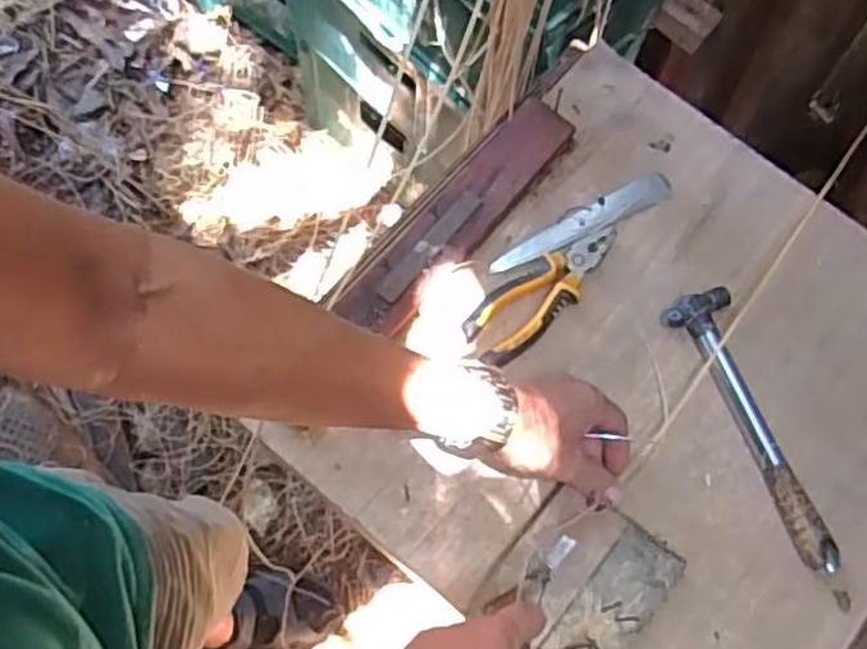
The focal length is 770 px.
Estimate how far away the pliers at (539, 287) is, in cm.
62.6
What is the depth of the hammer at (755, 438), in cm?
60.8
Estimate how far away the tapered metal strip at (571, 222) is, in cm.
66.0
